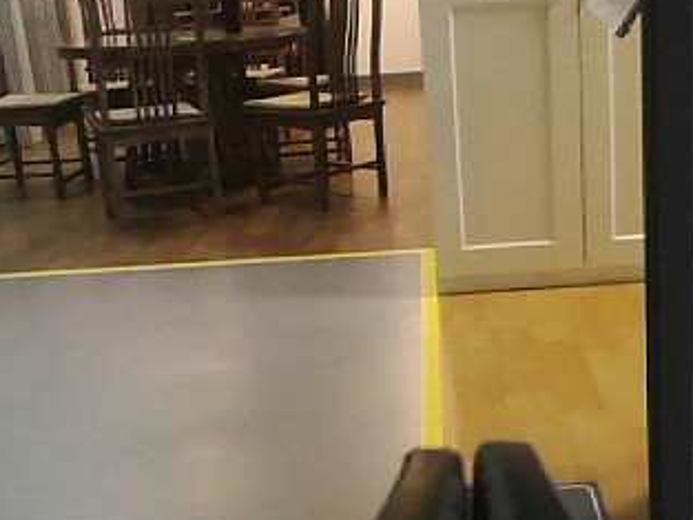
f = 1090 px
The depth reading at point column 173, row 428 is 9.0 ft.
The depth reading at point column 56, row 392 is 10.1 ft.
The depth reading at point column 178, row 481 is 8.0 ft.
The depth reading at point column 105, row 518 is 7.6 ft.
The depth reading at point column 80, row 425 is 9.3 ft.
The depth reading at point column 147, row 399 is 9.8 ft.
